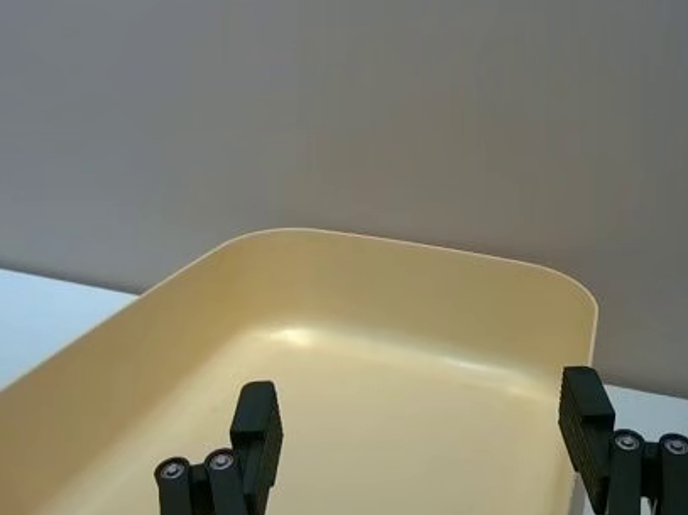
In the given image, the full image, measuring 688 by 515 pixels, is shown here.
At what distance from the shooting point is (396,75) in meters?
0.413

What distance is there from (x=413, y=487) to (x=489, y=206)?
0.180 metres

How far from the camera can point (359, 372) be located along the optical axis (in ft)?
1.509

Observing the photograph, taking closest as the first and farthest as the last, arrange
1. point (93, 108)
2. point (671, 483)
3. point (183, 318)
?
point (671, 483) < point (183, 318) < point (93, 108)

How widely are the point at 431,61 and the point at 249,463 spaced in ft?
1.001

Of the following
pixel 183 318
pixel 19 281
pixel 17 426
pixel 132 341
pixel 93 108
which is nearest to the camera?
pixel 17 426

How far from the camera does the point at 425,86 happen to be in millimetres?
410

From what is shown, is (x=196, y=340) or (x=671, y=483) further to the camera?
(x=196, y=340)

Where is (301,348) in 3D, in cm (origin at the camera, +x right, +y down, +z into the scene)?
(-3.0, 6.6, 48.5)

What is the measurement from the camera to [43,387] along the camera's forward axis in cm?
33.9

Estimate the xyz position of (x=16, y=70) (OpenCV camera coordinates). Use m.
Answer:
(-0.248, -0.143, 0.526)

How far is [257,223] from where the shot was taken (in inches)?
19.78

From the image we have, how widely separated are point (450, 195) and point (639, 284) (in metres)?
0.135

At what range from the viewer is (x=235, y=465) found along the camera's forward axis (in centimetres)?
15.5

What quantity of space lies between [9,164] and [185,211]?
166 mm

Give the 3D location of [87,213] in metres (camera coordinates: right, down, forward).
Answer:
(-0.208, -0.036, 0.563)

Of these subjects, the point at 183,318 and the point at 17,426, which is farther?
the point at 183,318

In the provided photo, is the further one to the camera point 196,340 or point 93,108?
point 93,108

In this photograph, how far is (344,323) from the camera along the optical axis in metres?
0.484

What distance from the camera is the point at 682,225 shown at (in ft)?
1.258

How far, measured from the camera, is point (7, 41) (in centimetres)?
51.7

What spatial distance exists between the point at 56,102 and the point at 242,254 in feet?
0.645

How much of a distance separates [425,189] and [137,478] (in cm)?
24.4
